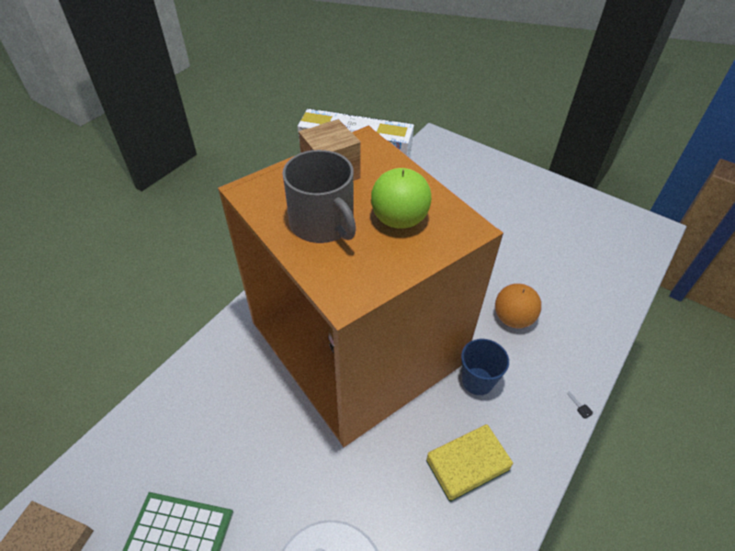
Report the depth value at the cup at column 483, row 365. Answer: roughly 37.0in
How far back from the mug at column 320, row 208 is the sponge at column 469, row 462 along the optical axis? Answer: roughly 6.6in
The surface at column 77, row 336 — depth? Answer: roughly 74.9in
